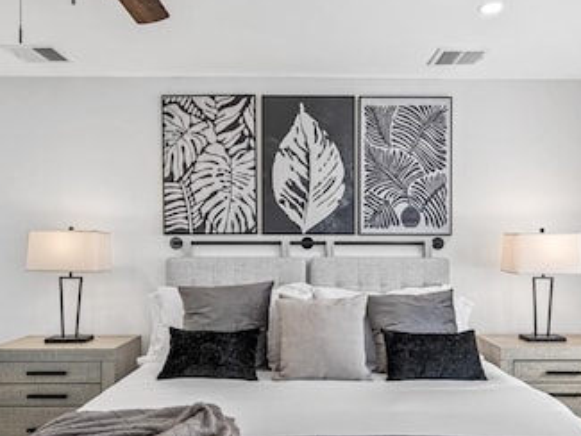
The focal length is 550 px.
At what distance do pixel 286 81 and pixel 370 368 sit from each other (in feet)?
6.74

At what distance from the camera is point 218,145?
3837mm

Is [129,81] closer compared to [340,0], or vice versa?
[340,0]

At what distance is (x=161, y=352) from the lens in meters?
3.16

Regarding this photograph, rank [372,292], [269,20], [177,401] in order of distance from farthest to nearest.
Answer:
[372,292]
[269,20]
[177,401]

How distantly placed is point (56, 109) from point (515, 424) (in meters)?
3.50

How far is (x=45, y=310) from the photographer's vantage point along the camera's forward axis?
152 inches

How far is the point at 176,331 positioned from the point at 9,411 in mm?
1204

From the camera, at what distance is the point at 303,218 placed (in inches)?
149

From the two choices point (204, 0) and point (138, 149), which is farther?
point (138, 149)

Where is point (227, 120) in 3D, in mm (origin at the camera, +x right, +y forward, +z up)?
(-426, 3842, 668)

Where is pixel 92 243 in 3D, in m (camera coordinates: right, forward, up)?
(-1.23, 3.46, -0.17)

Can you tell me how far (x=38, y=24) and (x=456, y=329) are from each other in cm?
281

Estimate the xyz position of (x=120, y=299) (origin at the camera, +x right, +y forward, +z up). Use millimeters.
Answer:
(-1175, 3842, -571)

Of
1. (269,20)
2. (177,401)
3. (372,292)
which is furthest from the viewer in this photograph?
(372,292)

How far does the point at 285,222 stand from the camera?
3797 millimetres

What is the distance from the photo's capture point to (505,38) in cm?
309

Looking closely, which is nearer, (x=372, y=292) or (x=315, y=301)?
(x=315, y=301)

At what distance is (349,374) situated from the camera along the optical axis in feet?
8.95

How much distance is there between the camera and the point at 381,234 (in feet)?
12.4

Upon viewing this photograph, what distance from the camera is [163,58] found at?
139 inches

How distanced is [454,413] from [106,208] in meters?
2.75

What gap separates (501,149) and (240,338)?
2.30 m
